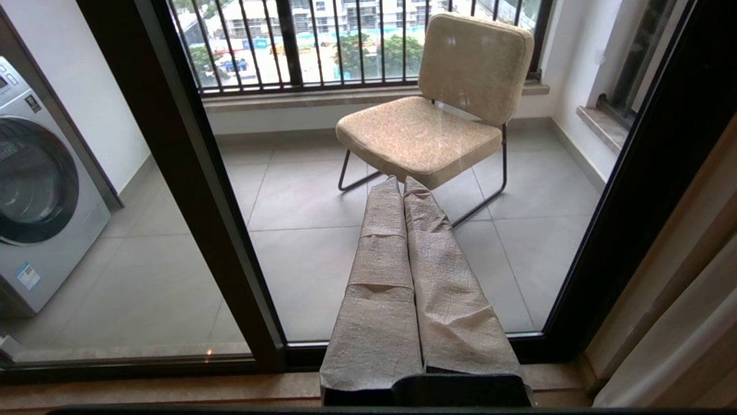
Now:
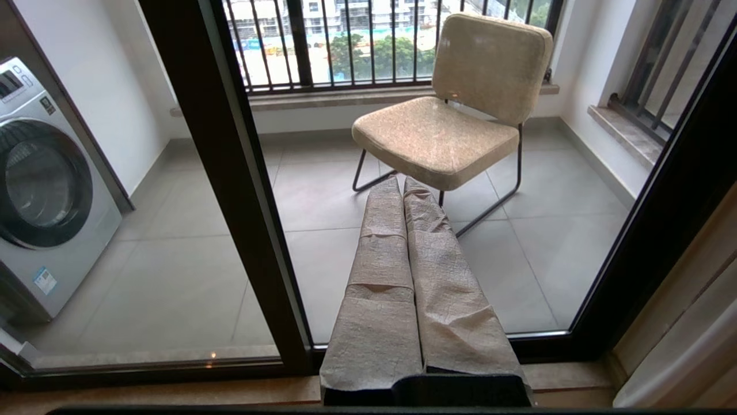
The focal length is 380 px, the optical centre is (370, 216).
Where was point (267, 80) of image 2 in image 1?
[257, 80]
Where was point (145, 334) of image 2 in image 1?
[126, 329]
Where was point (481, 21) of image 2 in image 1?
[464, 21]
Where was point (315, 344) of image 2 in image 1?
[289, 342]
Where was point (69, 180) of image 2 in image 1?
[55, 177]
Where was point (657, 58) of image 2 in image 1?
[643, 60]
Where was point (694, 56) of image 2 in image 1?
hidden
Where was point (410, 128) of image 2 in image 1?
[393, 127]
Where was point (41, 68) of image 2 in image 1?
[29, 69]
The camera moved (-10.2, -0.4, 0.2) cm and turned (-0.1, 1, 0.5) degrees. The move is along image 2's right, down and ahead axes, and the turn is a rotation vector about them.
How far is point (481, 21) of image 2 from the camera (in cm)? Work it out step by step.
Same point in image 1: (464, 21)
Lens distortion: small
With the camera's turn undone = (464, 21) rotated by (0.1, -1, -0.5) degrees = (455, 20)
Shift in x = 455 - 481 = -26 px
Pixels from centre = 455 - 370 = 85 px
Depth = (focal length × move right - pixels from centre × move ahead) / shift = (380 × (-10.2) - 85 × 0.2) / (-26) = (-3876 - 17) / (-26) = -3893 / (-26) = 149.7 cm
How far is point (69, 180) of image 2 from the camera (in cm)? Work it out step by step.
Same point in image 1: (55, 177)
Lens distortion: small
With the camera's turn undone = (55, 177) rotated by (0.1, -1, -0.5) degrees = (43, 179)
Shift in x = 43 - 69 = -26 px
Pixels from centre = 43 - 370 = -327 px
Depth = (focal length × move right - pixels from centre × move ahead) / shift = (380 × (-10.2) - (-327) × 0.2) / (-26) = (-3876 - (-65.4)) / (-26) = -3810.6 / (-26) = 146.6 cm
